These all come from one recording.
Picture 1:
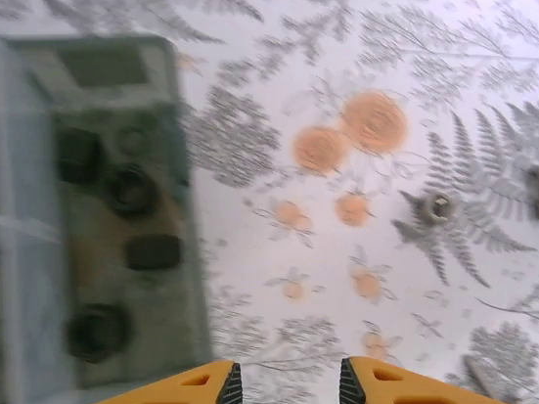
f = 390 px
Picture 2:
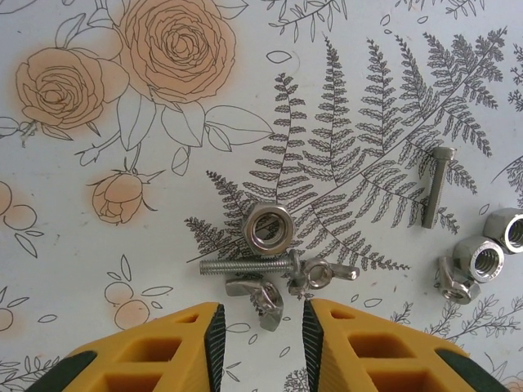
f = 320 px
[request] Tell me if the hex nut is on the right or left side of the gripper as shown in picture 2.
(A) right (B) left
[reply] A
